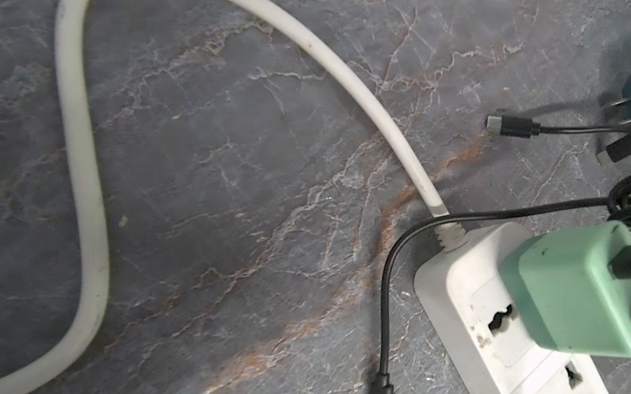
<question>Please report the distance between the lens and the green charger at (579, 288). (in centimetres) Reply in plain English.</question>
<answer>The green charger at (579, 288) lies at roughly 11.0 centimetres from the camera.</answer>
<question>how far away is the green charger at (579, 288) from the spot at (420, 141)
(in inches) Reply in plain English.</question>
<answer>The distance from the spot at (420, 141) to the green charger at (579, 288) is 3.9 inches.</answer>
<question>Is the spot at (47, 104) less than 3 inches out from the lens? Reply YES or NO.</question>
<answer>NO.</answer>
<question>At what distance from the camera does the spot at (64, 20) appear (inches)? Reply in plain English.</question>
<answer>The camera is separated from the spot at (64, 20) by 6.6 inches.</answer>
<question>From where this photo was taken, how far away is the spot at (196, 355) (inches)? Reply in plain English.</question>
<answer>Relative to the camera, the spot at (196, 355) sits at a depth of 6.0 inches.</answer>
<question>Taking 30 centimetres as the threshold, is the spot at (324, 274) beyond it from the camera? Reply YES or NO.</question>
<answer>NO.</answer>
